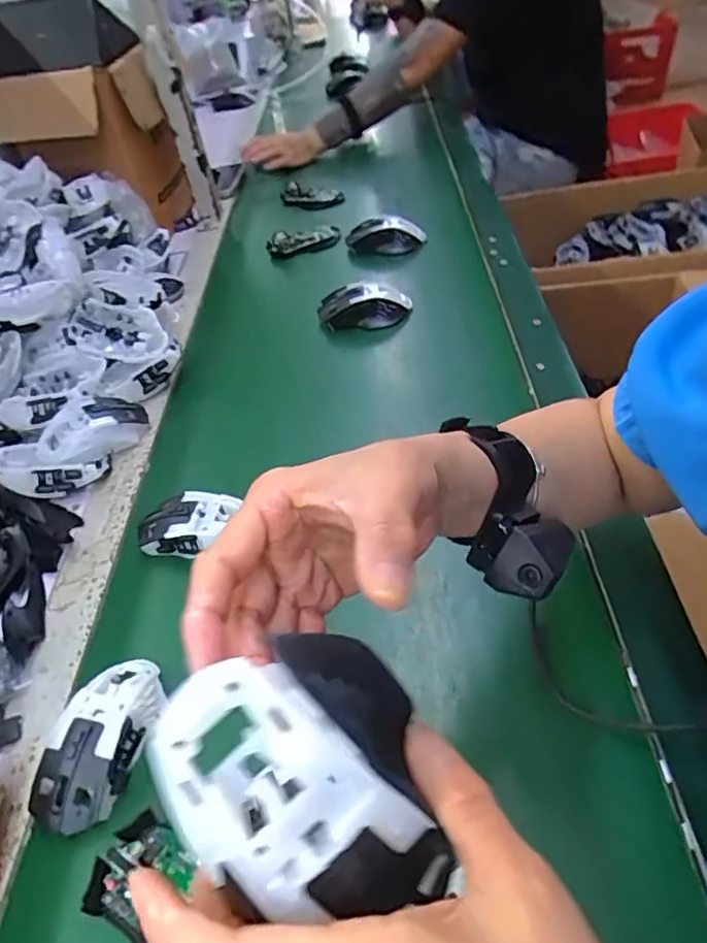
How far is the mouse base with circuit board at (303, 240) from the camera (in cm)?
91.6
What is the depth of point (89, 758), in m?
0.39
